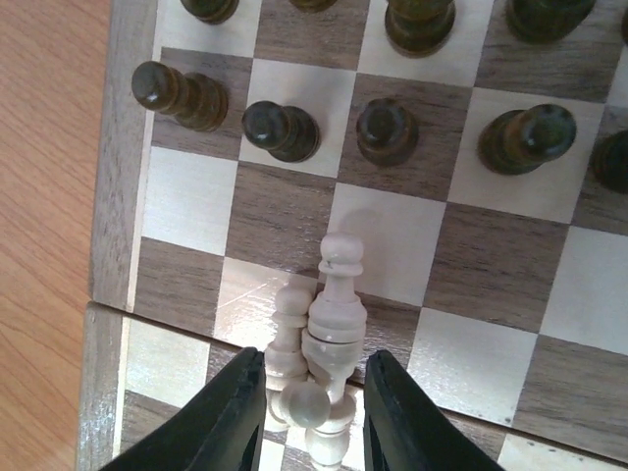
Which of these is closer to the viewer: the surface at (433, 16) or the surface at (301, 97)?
the surface at (433, 16)
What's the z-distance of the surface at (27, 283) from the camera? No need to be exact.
7 inches
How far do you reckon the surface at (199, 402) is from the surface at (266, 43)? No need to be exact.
4 inches
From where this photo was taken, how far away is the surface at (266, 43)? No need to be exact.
4 inches
